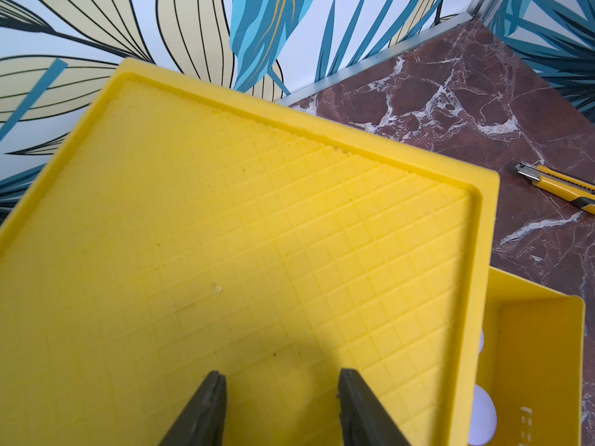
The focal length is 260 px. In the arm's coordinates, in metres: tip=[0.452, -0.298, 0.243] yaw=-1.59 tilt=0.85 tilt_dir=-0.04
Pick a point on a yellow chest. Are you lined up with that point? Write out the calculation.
Yellow chest: at (231, 242)
Spot straight below the gripper: (281, 378)
Gap right in the picture: about -0.022 m
Gap up in the picture: about 0.052 m
Picture right, in the arm's axes = (cos(yaw), sin(yaw)) = (cos(-1.59), sin(-1.59)) = (-0.019, -1.000)
Picture up, in the arm's axes = (-sin(yaw), cos(yaw)) = (1.000, -0.019)
Move = gap right * picture right + gap up * picture up = -0.022 * (-0.019, -1.000) + 0.052 * (1.000, -0.019) = (0.052, 0.021) m
New position = tip + move = (0.452, -0.298) + (0.052, 0.021) = (0.504, -0.277) m
Distance to move = sqrt(0.052^2 + 0.021^2) = 0.056 m
Lined up (within 0.02 m)? 0.056 >= 0.02, so no
